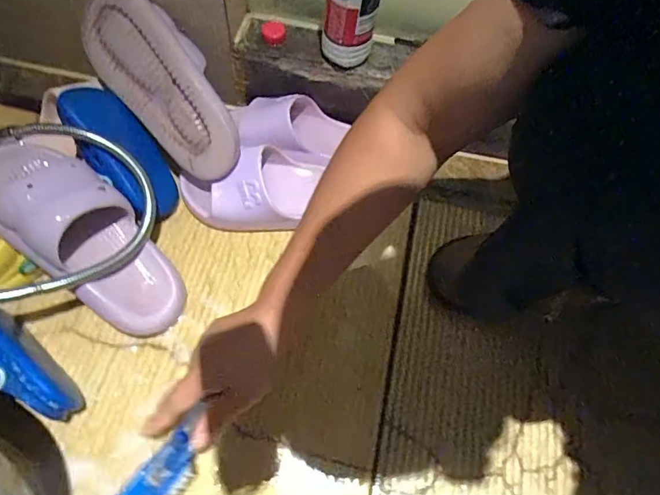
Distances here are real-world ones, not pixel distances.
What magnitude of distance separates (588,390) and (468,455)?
0.487 feet

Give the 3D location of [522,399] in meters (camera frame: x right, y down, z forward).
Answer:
(0.210, 0.165, 0.530)

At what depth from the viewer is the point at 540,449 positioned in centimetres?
51.2

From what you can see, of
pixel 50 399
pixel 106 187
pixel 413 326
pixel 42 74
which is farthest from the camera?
pixel 42 74

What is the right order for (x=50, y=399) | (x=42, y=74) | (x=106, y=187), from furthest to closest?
(x=42, y=74)
(x=106, y=187)
(x=50, y=399)

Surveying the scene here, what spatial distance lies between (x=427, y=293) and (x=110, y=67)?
47.7 centimetres

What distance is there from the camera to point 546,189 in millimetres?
514

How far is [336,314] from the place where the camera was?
564mm

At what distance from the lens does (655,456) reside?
484mm

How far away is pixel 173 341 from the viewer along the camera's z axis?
529 mm

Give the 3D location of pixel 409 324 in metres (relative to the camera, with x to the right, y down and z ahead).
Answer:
(0.092, 0.089, 0.559)

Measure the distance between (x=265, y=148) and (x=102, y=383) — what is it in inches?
12.73

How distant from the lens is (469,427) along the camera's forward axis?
0.520m

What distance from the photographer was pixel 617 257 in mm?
513

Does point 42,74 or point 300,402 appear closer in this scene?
point 300,402

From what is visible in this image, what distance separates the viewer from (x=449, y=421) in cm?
52.2

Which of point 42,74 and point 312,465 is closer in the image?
point 312,465

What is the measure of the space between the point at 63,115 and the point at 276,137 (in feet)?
0.851

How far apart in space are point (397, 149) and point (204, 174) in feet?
0.906

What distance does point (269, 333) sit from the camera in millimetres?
403

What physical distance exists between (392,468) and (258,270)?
0.260 metres

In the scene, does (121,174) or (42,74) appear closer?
(121,174)

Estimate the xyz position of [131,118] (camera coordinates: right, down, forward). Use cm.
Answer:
(-24.7, -16.1, 56.1)
